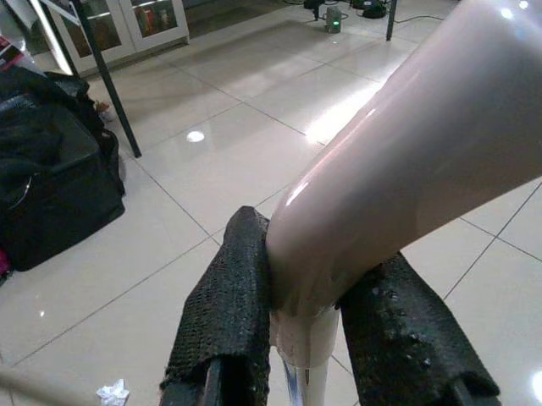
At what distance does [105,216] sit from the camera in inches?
39.09

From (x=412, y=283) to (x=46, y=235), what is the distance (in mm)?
1039

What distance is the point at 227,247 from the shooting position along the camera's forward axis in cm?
7.0

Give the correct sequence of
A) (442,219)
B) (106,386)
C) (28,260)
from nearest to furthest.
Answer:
(442,219) < (106,386) < (28,260)

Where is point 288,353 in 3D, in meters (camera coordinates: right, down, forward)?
(0.005, 0.049, 0.108)

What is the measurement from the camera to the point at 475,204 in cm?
6.1

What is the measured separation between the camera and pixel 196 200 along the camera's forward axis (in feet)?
3.447

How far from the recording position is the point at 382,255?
0.064 meters

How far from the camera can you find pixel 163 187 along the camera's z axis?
110.8cm

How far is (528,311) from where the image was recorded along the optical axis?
0.740 meters

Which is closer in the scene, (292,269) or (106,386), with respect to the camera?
(292,269)

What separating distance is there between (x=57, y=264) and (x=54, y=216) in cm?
13.7

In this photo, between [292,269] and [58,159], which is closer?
[292,269]

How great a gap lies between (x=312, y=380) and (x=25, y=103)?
1.303 metres

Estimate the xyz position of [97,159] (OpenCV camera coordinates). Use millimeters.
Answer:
(-460, -103, 909)

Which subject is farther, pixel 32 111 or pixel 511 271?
pixel 32 111

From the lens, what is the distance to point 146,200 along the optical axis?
3.504 feet

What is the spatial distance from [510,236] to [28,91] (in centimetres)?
148.2

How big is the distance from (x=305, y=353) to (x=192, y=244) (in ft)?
2.824

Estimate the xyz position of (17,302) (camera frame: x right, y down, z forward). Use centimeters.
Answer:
(-63.1, 25.8, 85.2)

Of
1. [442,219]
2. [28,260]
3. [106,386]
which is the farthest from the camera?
[28,260]

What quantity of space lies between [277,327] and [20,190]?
911 mm

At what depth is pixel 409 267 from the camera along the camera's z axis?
68 mm
